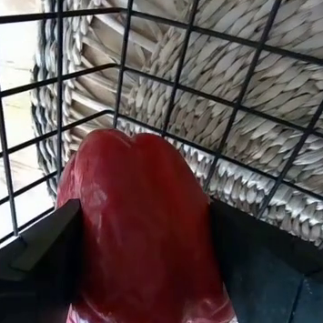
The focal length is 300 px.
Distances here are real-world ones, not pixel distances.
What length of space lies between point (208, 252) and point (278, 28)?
0.281ft

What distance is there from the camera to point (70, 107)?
6.95 inches

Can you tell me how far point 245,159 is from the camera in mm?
146

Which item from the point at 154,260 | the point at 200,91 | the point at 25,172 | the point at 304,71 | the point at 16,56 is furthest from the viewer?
the point at 25,172

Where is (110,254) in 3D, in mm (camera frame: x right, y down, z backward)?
(-14, 25, -79)

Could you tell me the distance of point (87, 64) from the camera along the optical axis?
0.517ft

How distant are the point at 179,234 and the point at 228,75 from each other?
0.08m

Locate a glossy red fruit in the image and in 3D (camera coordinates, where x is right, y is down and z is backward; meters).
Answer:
(136,207), at (-0.007, 0.013, -0.084)

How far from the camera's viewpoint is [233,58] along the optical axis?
0.413 feet

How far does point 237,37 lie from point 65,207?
0.307ft

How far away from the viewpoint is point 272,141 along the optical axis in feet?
0.45

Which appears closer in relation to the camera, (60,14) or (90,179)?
(90,179)

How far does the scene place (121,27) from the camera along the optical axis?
0.14 metres

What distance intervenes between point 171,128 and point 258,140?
0.139ft

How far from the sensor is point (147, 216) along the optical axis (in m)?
0.08

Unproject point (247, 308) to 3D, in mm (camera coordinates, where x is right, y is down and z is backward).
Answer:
(23, 40, -83)

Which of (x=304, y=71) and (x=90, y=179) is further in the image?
(x=304, y=71)

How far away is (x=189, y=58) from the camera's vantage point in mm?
133
